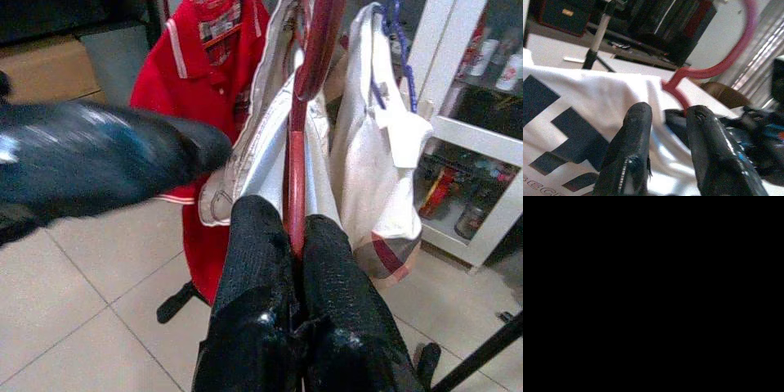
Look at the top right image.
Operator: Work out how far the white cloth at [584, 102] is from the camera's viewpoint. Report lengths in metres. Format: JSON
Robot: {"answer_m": 0.12}
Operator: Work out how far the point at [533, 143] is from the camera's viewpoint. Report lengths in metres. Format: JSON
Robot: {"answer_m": 0.13}
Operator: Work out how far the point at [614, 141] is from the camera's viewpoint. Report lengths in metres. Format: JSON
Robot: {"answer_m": 0.07}
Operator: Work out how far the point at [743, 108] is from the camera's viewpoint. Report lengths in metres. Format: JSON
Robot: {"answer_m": 0.19}
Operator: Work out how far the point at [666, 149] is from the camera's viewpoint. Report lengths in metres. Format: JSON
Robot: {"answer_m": 0.13}
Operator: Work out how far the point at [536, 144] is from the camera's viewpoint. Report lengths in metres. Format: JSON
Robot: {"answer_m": 0.13}
